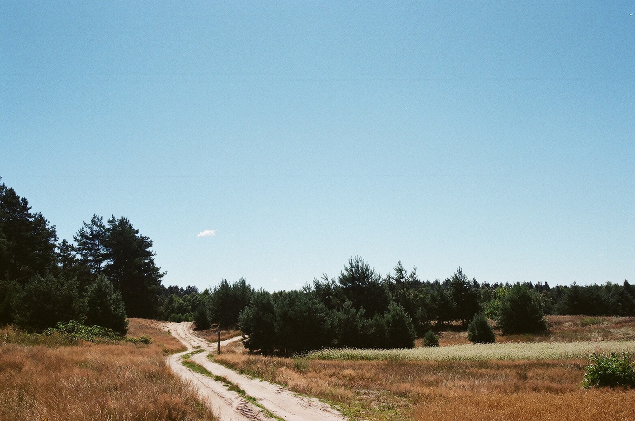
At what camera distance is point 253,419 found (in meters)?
10.4

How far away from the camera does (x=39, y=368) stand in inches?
509

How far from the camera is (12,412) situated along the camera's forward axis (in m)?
8.41

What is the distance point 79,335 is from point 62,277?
9210 millimetres

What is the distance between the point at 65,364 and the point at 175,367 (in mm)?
7926

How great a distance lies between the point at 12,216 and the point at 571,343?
2519 inches

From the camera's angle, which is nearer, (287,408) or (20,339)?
(287,408)

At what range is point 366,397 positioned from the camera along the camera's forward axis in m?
13.1

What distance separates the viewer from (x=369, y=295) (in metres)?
39.5

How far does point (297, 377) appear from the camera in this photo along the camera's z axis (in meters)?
15.8

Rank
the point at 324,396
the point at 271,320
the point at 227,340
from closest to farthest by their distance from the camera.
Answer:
the point at 324,396 → the point at 271,320 → the point at 227,340

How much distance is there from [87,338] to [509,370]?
29390 millimetres

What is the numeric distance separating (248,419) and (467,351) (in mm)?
20809

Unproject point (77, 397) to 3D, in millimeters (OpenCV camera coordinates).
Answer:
(-6490, 5078, 9297)

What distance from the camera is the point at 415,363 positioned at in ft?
66.8

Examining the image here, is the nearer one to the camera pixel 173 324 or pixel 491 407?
pixel 491 407

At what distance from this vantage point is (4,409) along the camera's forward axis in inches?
333

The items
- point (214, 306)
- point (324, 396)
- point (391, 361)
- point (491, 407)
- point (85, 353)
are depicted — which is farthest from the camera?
point (214, 306)

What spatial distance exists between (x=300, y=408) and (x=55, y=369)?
31.9 feet

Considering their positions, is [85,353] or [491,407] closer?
[491,407]

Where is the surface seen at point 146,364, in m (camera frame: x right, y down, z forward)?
(-7.83, 7.02, 15.68)

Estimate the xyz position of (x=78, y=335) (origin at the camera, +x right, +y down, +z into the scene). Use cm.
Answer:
(-1889, 985, 2714)

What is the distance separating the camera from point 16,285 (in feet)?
110
